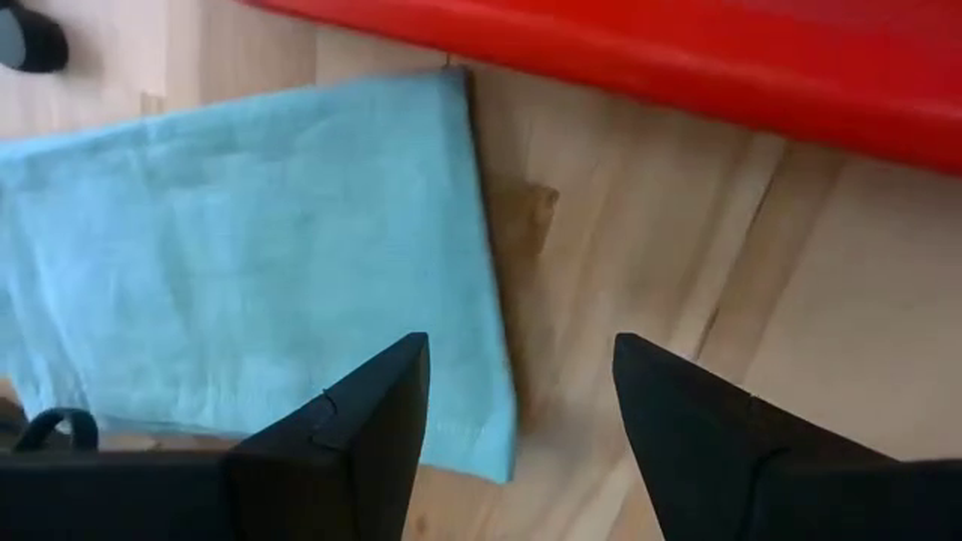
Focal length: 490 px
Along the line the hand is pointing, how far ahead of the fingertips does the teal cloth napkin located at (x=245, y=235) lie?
6.0 cm

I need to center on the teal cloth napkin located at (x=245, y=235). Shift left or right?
Left

